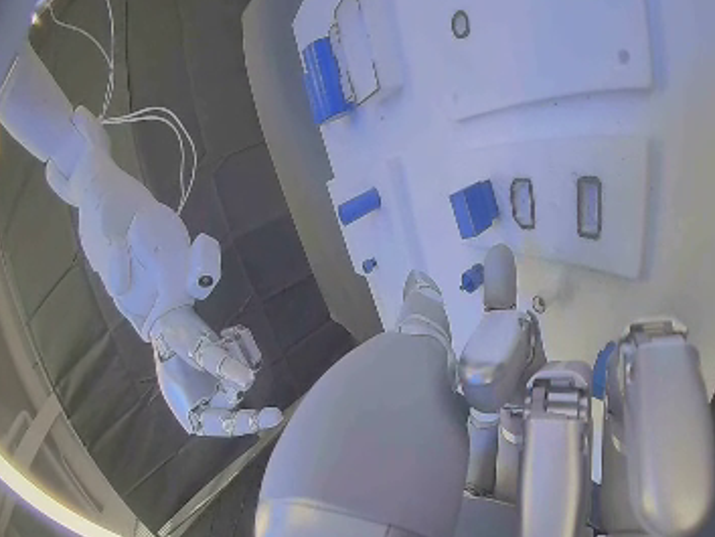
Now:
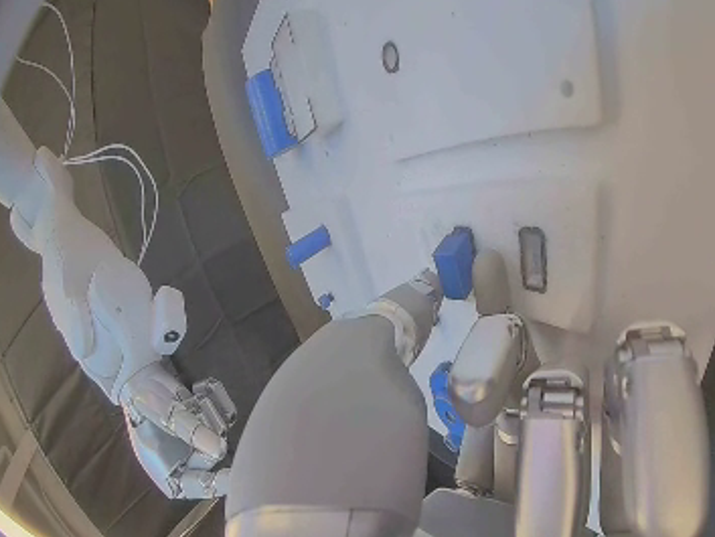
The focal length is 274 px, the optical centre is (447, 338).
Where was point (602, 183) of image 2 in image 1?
[651, 140]
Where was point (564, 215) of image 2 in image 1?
[618, 166]
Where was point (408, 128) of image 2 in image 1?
[473, 89]
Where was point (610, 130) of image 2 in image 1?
[658, 94]
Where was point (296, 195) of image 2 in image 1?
[344, 162]
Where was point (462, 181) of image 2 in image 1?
[524, 138]
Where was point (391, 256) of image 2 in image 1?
[444, 215]
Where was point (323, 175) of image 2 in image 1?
[376, 139]
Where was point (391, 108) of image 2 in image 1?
[457, 70]
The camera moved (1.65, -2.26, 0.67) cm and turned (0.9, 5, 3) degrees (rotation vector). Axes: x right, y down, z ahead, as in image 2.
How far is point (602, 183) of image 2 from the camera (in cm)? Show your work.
Match in image 1: (651, 140)
Lens distortion: too large to triangulate
Estimated depth ~ 8.2 cm
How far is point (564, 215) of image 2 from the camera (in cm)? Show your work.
Match in image 1: (618, 166)
Lens distortion: too large to triangulate
Estimated depth ~ 9.1 cm
